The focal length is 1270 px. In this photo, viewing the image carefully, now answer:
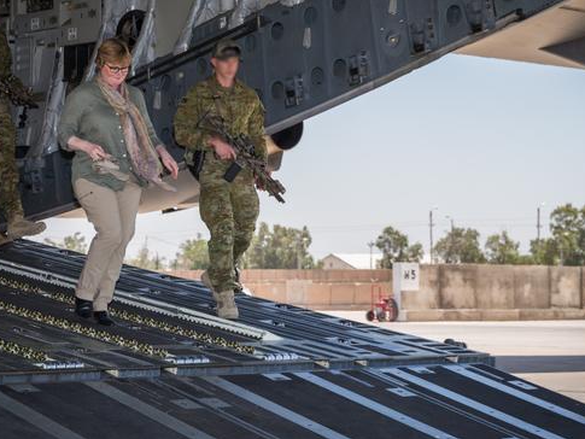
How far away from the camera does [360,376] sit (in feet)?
20.1

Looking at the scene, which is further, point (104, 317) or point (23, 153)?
point (23, 153)

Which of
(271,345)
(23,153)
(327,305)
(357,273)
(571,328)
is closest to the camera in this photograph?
(271,345)

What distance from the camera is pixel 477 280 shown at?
31422mm

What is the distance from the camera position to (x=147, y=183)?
22.8 feet

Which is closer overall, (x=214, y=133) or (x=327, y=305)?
(x=214, y=133)

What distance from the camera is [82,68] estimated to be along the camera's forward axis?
11.8m

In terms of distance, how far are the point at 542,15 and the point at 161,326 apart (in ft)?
12.9

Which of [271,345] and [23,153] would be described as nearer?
[271,345]

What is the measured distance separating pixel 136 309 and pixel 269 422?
2.70 metres

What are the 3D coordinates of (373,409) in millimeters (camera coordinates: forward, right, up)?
(5480, 350, -822)

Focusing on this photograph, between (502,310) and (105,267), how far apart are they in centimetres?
2464

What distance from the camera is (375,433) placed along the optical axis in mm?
5117

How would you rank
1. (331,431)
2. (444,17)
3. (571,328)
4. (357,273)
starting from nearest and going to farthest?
(331,431), (444,17), (571,328), (357,273)

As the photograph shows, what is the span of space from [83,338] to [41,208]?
226 inches

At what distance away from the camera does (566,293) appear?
32.4 m

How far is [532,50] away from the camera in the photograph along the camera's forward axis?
46.5 ft

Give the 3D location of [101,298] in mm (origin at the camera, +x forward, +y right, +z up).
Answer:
(6861, -1034, -429)

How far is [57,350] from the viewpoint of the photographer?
18.8ft

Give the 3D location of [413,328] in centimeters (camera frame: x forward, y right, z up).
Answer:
(2604, 248, -224)

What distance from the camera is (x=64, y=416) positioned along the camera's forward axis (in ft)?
15.4

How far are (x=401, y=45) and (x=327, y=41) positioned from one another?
28.5 inches

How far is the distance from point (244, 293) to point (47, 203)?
309 centimetres
